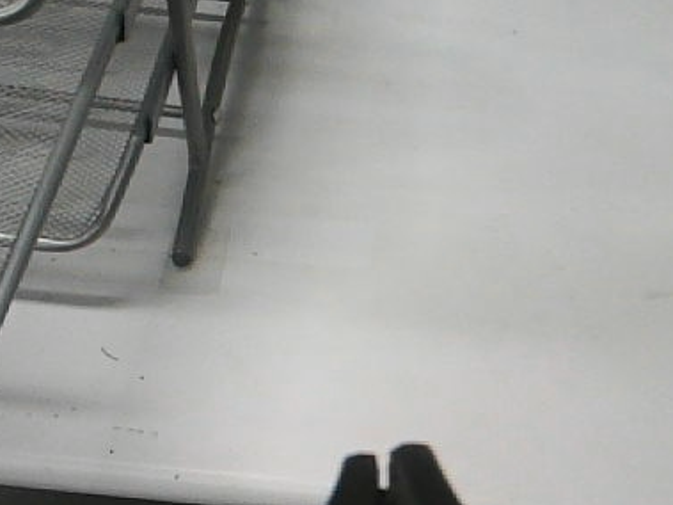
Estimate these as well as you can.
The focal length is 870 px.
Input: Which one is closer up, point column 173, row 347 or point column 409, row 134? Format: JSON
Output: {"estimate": "point column 173, row 347"}
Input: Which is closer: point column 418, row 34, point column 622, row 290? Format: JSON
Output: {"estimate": "point column 622, row 290"}
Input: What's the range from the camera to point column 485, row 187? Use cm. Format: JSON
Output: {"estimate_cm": 48.3}
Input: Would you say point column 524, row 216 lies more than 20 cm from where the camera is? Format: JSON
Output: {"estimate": true}
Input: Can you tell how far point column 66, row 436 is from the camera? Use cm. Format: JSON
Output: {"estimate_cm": 39.9}
